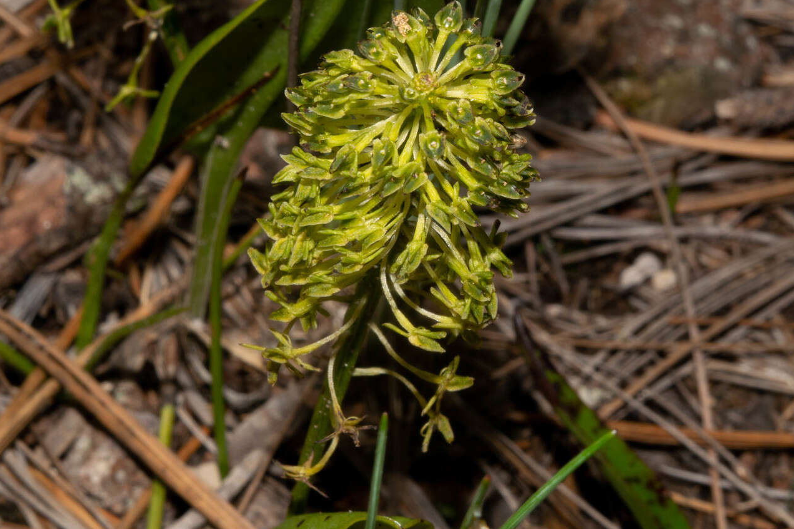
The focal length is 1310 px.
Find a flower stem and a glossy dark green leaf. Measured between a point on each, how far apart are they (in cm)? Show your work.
Flower stem: pixel (341, 382), depth: about 17.4 cm
Glossy dark green leaf: pixel (265, 49), depth: about 19.3 cm
Difference across the image: about 4.7 cm
Depth difference = 19.3 - 17.4 = 1.9 cm
Straight-line distance = sqrt(difference across the image^2 + depth difference^2) = sqrt(4.7^2 + 1.9^2) = 5.1 cm
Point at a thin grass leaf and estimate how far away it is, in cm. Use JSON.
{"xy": [217, 331], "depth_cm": 20.5}
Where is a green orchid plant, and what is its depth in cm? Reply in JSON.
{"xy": [399, 194], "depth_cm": 15.6}
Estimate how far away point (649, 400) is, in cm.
25.4
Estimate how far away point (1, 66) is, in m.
0.262
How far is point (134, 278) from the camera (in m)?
0.248
